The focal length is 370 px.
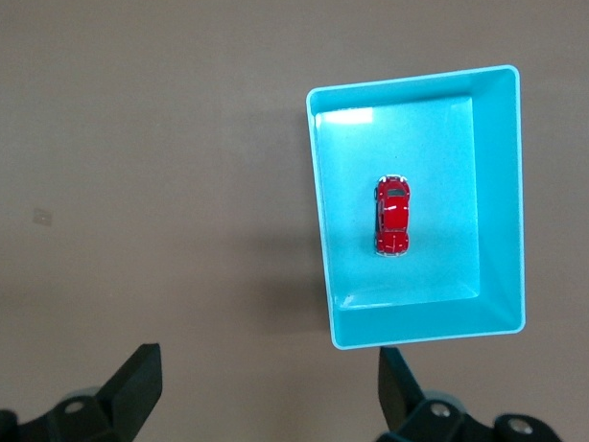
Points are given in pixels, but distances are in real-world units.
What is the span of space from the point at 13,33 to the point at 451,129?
63.3 cm

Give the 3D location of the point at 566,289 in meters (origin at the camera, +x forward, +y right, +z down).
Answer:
(0.547, 0.407, 0.102)

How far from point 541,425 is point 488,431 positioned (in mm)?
13

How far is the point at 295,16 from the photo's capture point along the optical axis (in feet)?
1.66

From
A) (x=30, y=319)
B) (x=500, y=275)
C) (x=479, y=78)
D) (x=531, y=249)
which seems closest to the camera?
(x=479, y=78)

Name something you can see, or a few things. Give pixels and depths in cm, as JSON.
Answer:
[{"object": "beetle toy", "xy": [391, 216], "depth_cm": 50.6}, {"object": "blue box", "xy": [498, 191], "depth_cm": 47.5}]

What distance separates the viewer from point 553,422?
1.897 ft

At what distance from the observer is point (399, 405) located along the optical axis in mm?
118

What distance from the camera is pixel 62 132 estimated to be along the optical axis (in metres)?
0.54

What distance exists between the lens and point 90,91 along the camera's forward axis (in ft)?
1.75

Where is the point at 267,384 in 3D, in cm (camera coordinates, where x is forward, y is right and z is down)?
(58.8, -4.3, 26.1)

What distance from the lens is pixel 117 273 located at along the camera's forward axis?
0.57 meters

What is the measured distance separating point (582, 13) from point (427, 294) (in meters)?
0.44

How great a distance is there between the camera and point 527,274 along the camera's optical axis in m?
0.55

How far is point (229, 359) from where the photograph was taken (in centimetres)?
58.4

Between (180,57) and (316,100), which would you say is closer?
(316,100)

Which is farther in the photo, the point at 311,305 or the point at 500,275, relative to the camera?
the point at 311,305

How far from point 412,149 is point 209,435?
555mm
